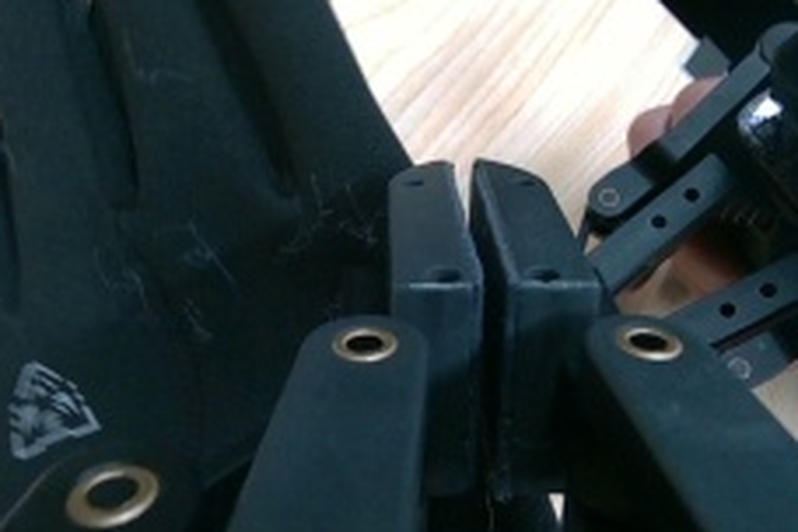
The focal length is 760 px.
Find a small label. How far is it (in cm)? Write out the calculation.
Position in the image: (50, 418)
Edge pixels: (10, 418), (78, 390)
Span in pixels = sqrt((78 - 10)**2 + (418 - 390)**2) = 74 px
Actual span ~ 1.3 cm
Depth = focal length * actual span / span in pixels = 760 * 1.3 / 74 = 13.4 cm
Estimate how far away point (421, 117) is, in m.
0.257
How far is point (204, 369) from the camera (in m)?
0.167
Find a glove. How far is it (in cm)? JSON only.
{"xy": [159, 194], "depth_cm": 17.7}
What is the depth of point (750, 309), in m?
0.168
